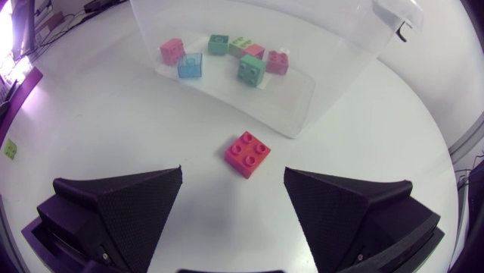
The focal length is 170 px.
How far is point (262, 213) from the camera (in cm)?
14.5
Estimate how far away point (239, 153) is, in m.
0.153
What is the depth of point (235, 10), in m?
0.100
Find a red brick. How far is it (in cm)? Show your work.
Pixel: (247, 154)
Edges: (233, 168), (257, 139)
Size in the image = sqrt((257 - 233)**2 + (168 - 139)**2) = 38 px
Physical size ~ 3.6 cm
Depth = focal length * physical size / size in the image = 170 * 3.6 / 38 = 16.1 cm
